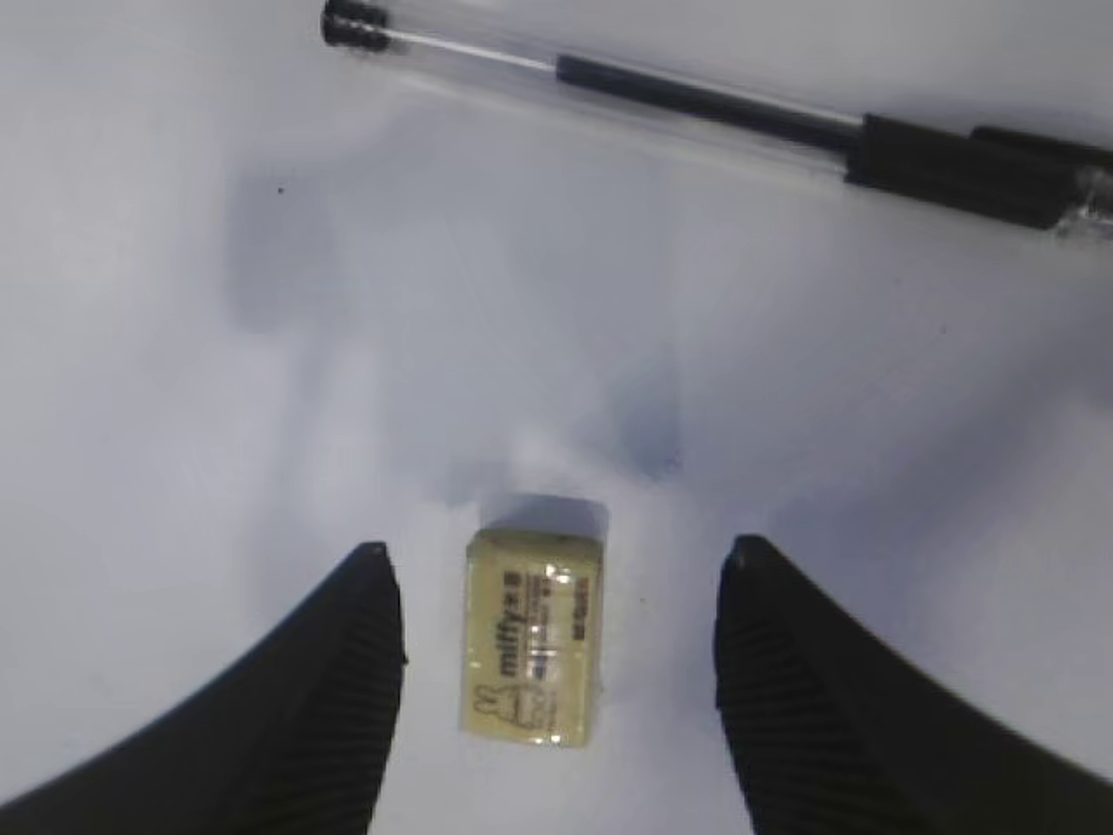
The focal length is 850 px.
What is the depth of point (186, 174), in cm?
14.6
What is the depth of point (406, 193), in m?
0.14
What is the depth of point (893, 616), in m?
0.14
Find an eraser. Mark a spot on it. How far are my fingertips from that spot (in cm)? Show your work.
Where the fingertips would meet: at (552, 562), depth ≈ 12.1 cm
Eraser: at (531, 634), depth ≈ 13.7 cm
Forward = object depth − fingertip depth = 13.7 − 12.1 = 1.6 cm
Right of the fingertips ≈ -0.4 cm
Down from the fingertips ≈ 1.5 cm
Total distance = √(forward² + right² + down²) = √(1.6² + (-0.4)² + 1.5²) = 2.2 cm
